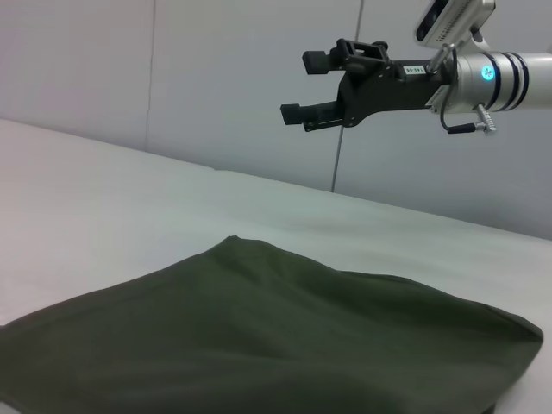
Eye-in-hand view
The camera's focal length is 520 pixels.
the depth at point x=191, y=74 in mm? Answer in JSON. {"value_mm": 980}
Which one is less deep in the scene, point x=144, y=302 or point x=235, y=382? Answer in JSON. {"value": "point x=235, y=382"}
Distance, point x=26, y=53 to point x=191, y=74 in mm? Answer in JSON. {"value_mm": 394}
